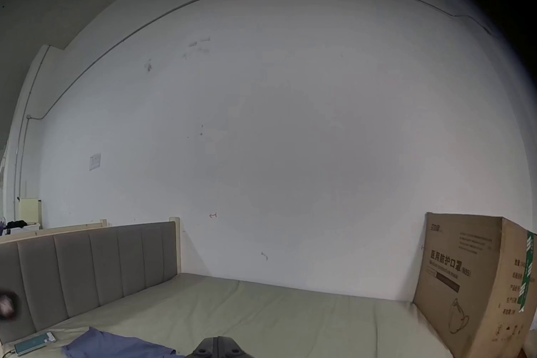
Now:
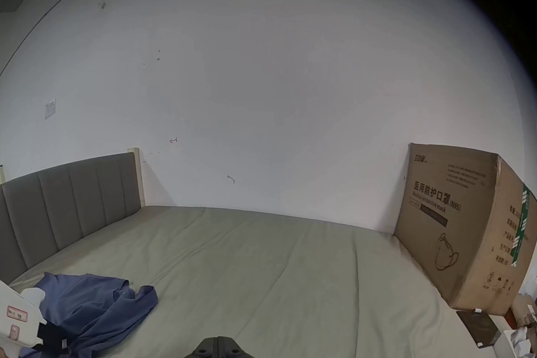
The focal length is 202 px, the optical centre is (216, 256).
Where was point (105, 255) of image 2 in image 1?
[149, 320]
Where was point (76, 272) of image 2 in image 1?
[122, 333]
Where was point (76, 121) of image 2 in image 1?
[120, 179]
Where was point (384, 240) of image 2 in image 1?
[403, 309]
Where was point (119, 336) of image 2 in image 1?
out of view
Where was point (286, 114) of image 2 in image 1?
[316, 196]
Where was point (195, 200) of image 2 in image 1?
[229, 272]
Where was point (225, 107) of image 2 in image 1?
[262, 187]
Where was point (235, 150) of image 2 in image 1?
[269, 229]
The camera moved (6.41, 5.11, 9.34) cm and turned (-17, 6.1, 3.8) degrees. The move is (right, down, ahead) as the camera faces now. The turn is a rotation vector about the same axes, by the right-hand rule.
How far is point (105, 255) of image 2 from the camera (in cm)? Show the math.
Match in image 1: (149, 320)
Lens distortion: too large to triangulate
Depth ≈ 64.7 cm
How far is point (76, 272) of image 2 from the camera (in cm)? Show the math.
Match in image 1: (122, 333)
Lens distortion: too large to triangulate
Depth ≈ 55.0 cm
